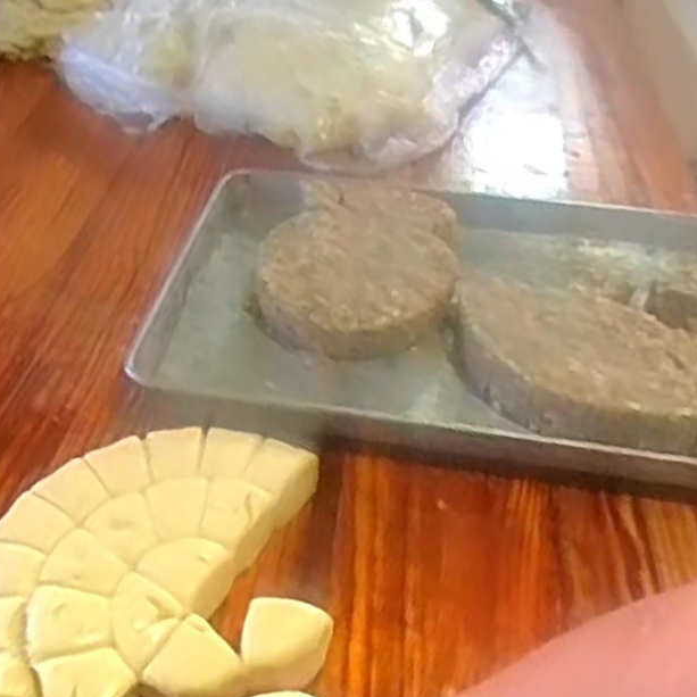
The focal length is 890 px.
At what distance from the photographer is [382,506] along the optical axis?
737 millimetres

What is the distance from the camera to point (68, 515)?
66.4 centimetres

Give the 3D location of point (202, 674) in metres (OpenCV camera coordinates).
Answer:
(-0.094, 0.210, 0.571)

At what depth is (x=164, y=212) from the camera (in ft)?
3.609

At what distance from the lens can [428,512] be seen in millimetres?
734

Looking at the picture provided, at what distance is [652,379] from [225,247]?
19.24 inches

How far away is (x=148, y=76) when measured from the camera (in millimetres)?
1293

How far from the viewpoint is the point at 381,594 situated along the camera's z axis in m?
0.675

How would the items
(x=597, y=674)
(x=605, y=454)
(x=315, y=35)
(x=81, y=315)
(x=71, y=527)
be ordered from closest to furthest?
(x=597, y=674) → (x=71, y=527) → (x=605, y=454) → (x=81, y=315) → (x=315, y=35)

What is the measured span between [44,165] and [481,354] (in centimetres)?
66.2

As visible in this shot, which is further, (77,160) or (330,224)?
(77,160)

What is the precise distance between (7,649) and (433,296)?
1.654 feet

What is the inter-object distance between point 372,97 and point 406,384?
1.719 ft

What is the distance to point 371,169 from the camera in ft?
3.776

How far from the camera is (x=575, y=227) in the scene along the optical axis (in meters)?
1.035

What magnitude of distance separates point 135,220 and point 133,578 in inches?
22.20

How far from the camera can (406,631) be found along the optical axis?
648 mm

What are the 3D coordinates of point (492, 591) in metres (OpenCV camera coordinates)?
(0.109, 0.185, 0.681)

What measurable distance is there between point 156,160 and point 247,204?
19.4 cm

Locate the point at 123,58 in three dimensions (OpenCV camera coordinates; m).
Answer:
(-0.330, -0.425, 1.291)

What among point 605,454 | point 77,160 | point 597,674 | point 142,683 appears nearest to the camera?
point 597,674

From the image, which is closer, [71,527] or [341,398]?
[71,527]

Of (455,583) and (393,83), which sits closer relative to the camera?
(455,583)
